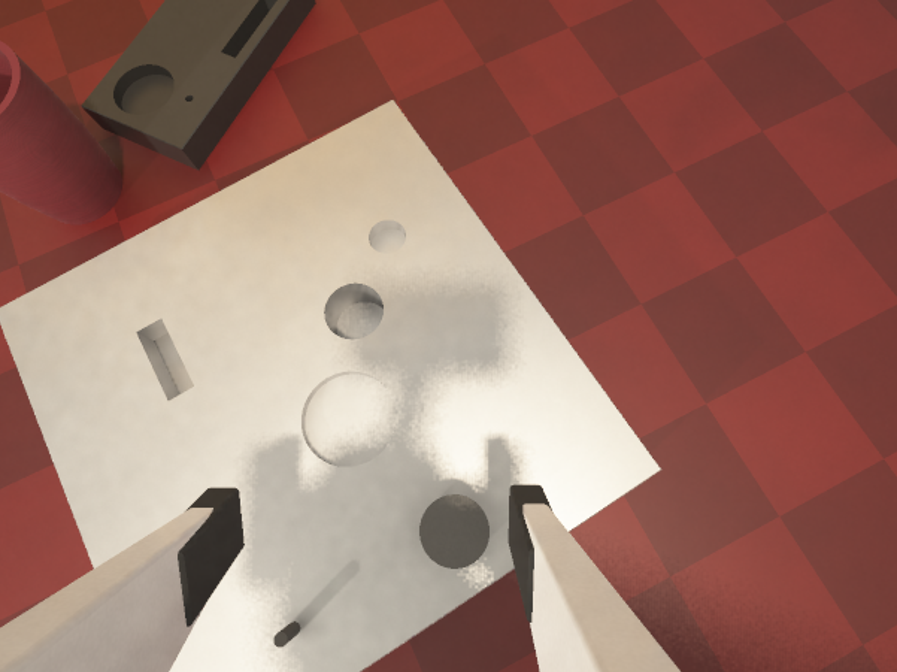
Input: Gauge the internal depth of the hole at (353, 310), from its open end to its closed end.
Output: ~0.8 inches
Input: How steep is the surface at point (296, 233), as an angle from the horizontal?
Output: ~0 degrees
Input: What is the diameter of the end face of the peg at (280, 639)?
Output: ~0.2 inches
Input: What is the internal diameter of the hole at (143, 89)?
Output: ~1.3 inches
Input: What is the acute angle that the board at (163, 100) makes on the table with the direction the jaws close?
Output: ~63 degrees
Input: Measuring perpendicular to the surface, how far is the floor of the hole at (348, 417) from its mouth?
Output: ~0.2 inches
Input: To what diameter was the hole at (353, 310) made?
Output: ~1.0 inches
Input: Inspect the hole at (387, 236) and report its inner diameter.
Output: ~0.7 inches
